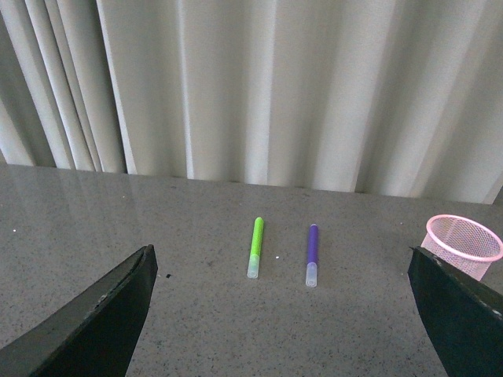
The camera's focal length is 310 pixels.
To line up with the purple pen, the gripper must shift right.
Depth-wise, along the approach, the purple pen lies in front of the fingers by 0.259 meters.
